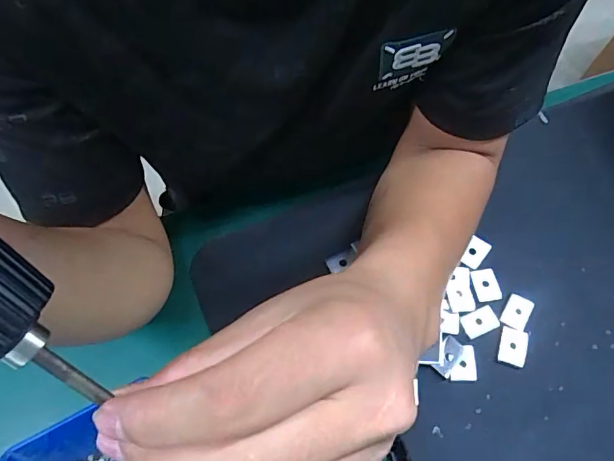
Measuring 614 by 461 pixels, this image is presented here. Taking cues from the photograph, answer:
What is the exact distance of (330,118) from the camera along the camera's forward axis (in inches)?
12.71

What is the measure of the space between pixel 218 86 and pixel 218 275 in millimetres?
176

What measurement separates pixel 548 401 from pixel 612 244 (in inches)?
6.29

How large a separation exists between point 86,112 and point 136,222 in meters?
0.09

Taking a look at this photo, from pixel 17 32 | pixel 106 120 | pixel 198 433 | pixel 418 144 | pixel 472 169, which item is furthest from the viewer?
pixel 418 144

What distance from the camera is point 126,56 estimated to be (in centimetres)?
24.7

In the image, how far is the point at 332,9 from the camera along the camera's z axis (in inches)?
9.42

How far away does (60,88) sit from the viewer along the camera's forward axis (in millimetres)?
248

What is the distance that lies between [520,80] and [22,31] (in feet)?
0.94

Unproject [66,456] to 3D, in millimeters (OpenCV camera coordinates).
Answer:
(-175, 164, 326)

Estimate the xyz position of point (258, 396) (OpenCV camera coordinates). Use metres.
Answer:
(-0.013, 0.044, 0.118)

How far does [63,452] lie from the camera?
324mm

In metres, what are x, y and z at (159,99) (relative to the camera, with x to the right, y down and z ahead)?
(-0.089, -0.079, 0.271)

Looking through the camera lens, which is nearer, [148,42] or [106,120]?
[148,42]

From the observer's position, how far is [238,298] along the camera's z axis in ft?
1.26

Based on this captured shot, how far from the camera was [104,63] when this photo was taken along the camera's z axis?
0.25 meters

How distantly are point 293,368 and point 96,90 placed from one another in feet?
0.70

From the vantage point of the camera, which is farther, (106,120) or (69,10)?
(106,120)

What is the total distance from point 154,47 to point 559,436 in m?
0.38

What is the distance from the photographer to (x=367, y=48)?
270 mm

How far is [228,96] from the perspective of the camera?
27.9 centimetres

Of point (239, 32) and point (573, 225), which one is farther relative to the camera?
point (573, 225)

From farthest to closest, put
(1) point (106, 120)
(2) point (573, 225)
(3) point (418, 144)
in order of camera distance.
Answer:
(2) point (573, 225)
(3) point (418, 144)
(1) point (106, 120)
